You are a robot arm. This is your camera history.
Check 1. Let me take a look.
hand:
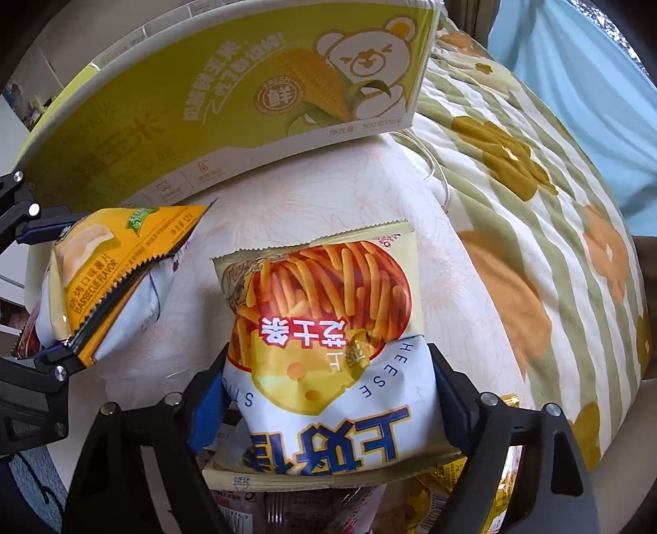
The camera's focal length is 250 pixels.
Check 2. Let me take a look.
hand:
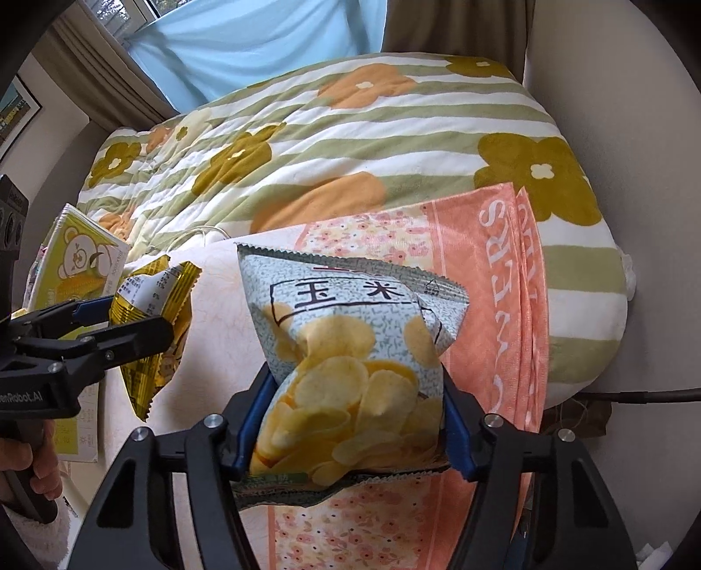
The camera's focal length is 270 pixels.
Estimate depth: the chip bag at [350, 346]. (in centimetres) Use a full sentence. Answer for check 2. From the look of it, the chip bag at [350, 346] is 8.0 centimeters from the camera.
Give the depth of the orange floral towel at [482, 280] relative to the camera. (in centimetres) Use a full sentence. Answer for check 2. In camera coordinates, the orange floral towel at [482, 280] has a depth of 16.1 centimeters.
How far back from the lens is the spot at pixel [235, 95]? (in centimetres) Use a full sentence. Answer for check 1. Along the camera's viewing axis, the spot at pixel [235, 95] is 10.0 centimeters out.
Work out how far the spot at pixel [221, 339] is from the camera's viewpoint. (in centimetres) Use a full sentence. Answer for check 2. The camera depth at the spot at pixel [221, 339] is 19.9 centimeters.
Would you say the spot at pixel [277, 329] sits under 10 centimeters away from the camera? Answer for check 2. Yep
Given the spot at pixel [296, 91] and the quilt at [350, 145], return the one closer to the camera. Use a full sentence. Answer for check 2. Weighing the spot at pixel [296, 91] against the quilt at [350, 145] for camera distance, the nearer is the quilt at [350, 145].
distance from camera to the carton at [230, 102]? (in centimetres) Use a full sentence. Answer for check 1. The carton at [230, 102] has a depth from the camera of 10.3 centimeters.
